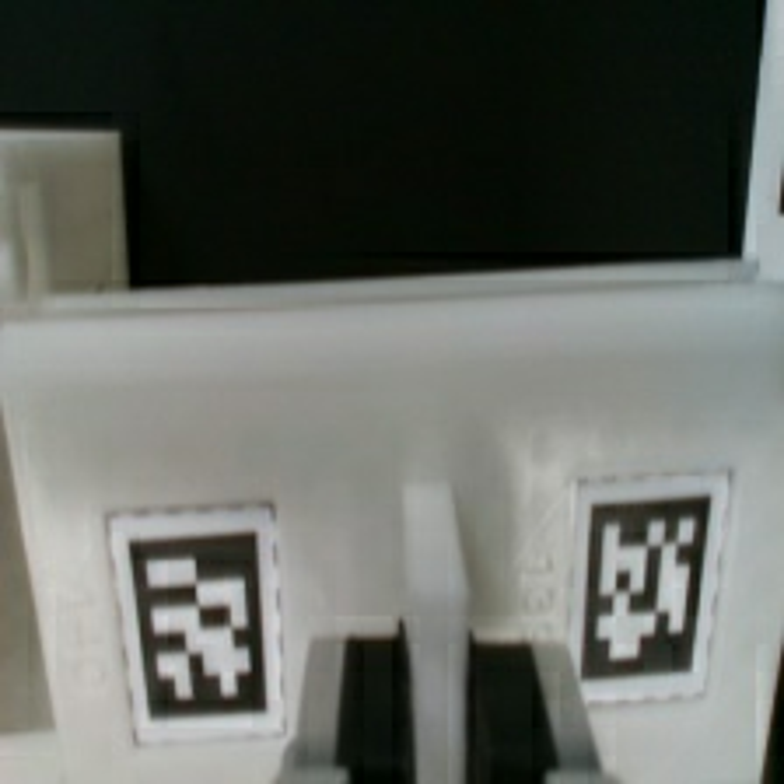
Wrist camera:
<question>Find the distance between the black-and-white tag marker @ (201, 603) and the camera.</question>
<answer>approx. 0.117 m</answer>
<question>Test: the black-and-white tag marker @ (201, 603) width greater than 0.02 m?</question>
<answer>yes</answer>
